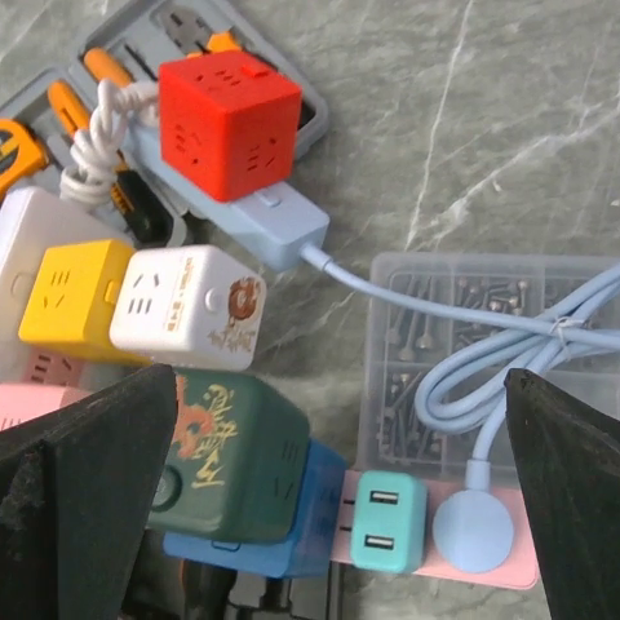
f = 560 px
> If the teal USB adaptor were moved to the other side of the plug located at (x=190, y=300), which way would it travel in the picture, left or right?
left
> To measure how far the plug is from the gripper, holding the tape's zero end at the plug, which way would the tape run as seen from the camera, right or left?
right
